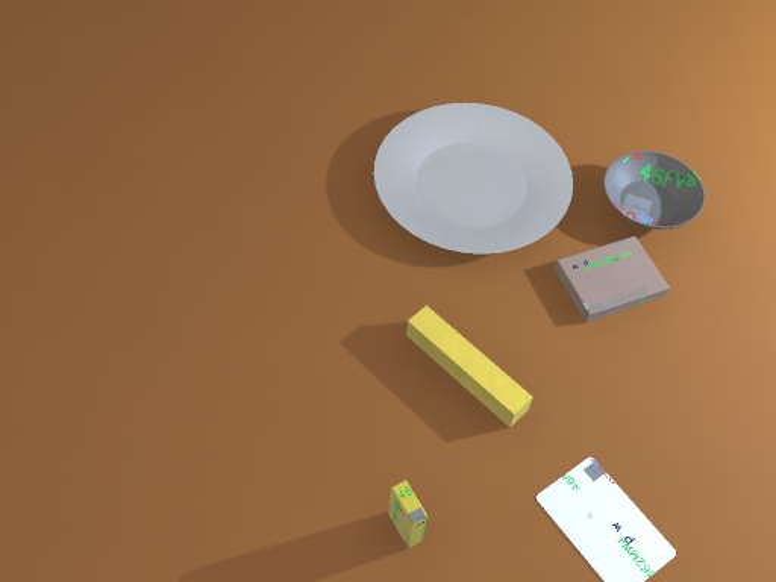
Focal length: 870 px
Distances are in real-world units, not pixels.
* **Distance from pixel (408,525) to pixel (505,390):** 5.1 inches
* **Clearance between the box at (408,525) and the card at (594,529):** 3.4 inches
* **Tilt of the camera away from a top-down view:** 34°
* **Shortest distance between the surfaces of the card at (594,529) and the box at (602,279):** 4.5 inches
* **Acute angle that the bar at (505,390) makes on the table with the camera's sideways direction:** 46°
